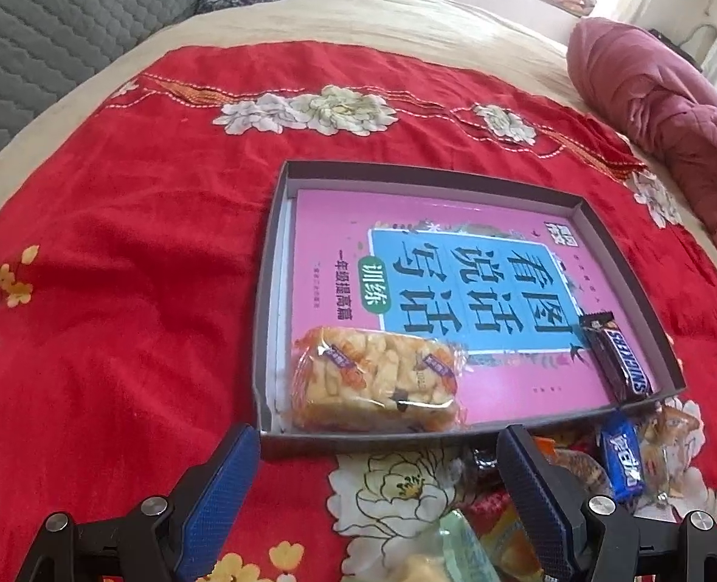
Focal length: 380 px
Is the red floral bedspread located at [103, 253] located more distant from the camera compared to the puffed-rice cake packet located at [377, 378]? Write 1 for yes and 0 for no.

1

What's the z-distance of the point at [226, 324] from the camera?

about 22.4 centimetres

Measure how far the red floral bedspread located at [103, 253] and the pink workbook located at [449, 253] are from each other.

about 26.6 centimetres

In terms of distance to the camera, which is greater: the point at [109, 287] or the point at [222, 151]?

the point at [222, 151]

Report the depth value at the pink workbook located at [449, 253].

about 29.1 centimetres

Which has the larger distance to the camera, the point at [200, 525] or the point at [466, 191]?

the point at [466, 191]

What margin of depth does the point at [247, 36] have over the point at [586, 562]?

about 55.4 centimetres

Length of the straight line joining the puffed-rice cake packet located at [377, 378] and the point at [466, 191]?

about 22.5 centimetres

